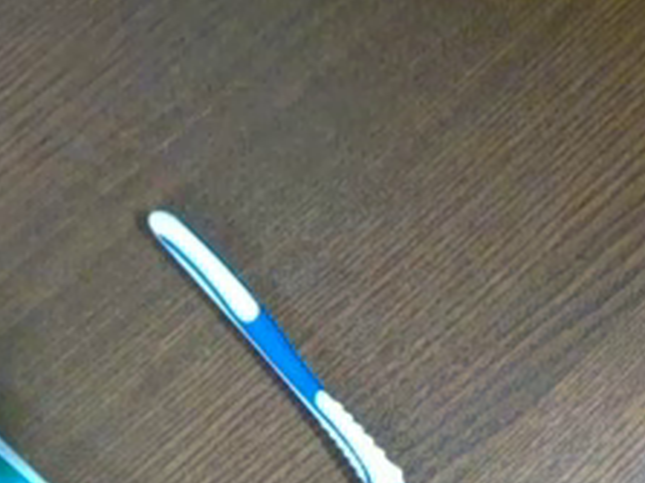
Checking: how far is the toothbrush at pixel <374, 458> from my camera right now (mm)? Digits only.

279

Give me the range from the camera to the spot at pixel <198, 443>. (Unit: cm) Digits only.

29.2

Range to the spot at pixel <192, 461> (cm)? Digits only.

29.0

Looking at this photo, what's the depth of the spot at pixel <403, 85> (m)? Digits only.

0.333

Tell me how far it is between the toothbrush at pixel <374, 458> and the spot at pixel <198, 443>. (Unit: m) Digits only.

0.056

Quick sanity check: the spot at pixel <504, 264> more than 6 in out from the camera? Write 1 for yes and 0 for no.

1

